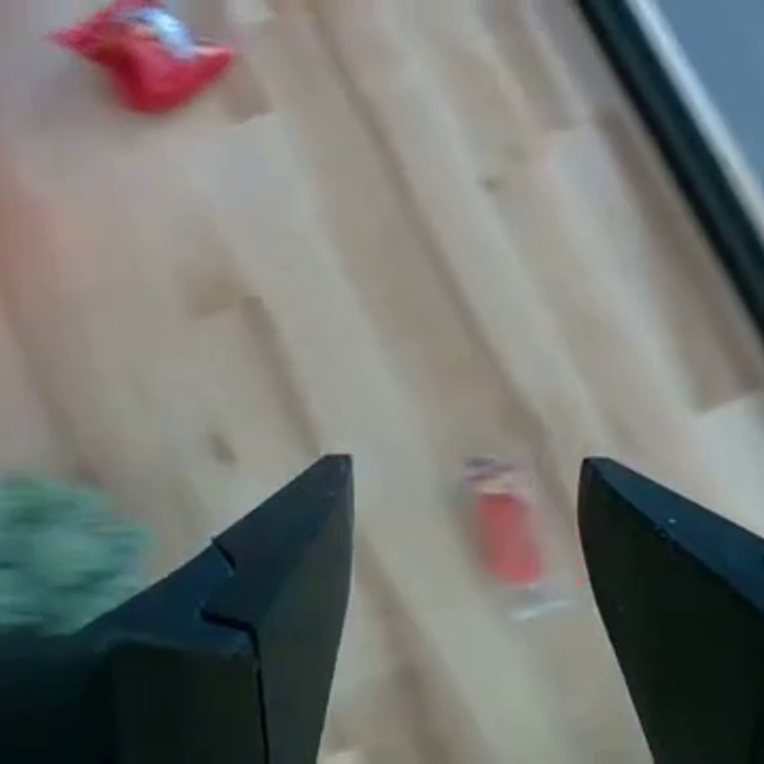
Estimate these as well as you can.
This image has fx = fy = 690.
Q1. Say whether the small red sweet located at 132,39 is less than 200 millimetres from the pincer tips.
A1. no

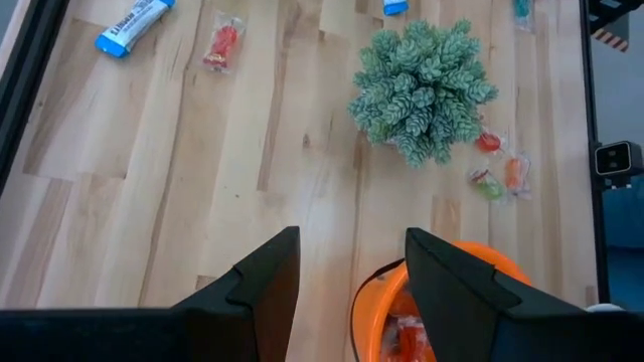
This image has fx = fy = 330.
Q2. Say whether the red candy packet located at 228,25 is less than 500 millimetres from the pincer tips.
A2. yes

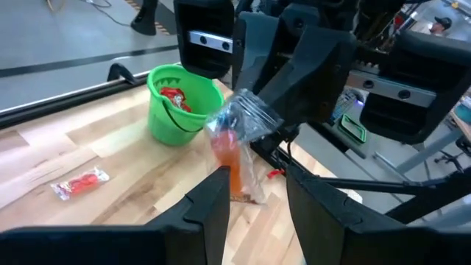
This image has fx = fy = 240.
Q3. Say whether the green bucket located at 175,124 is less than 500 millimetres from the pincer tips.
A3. yes

